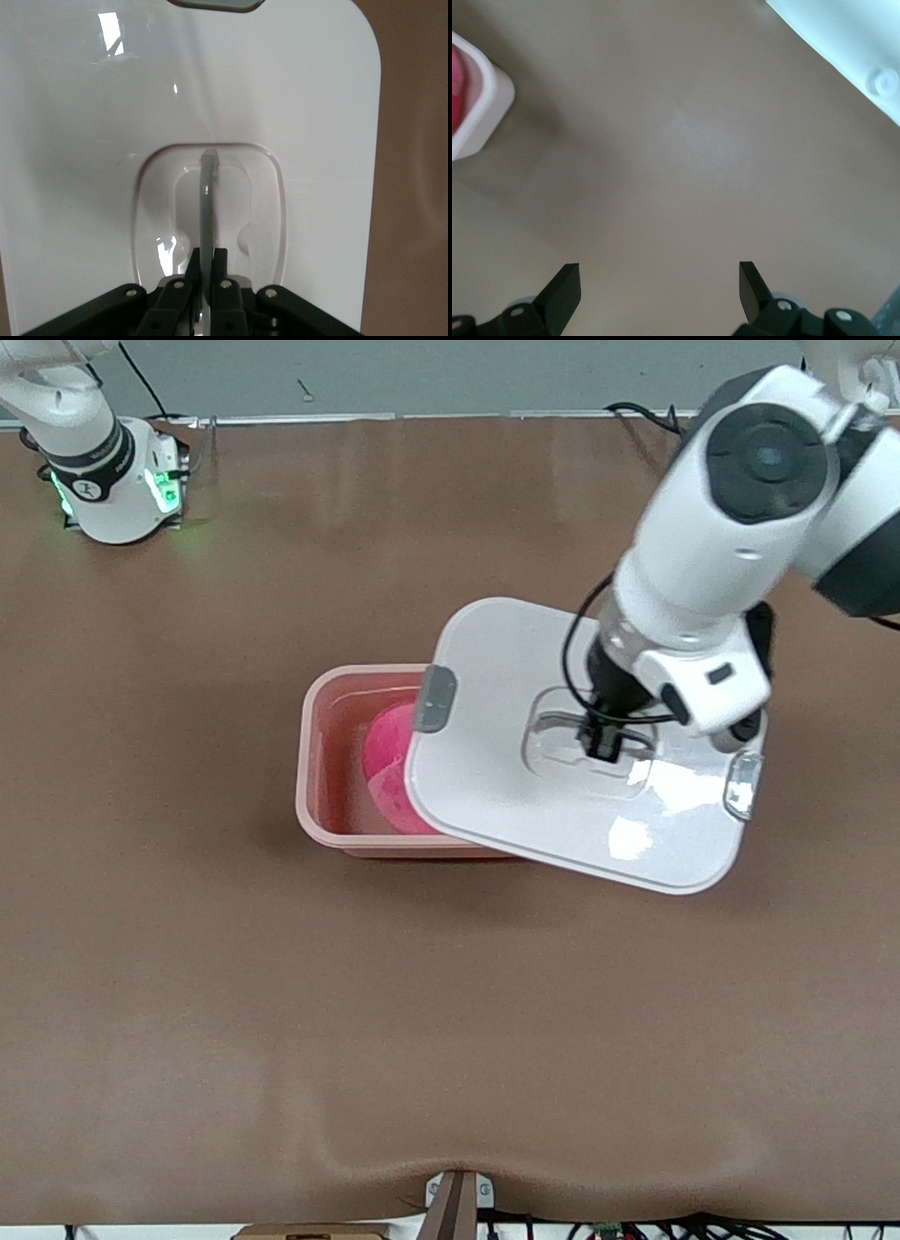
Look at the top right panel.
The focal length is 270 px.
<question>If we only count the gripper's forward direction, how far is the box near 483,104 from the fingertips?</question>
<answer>26.6 centimetres.</answer>
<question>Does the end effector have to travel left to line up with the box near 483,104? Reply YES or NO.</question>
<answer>YES.</answer>
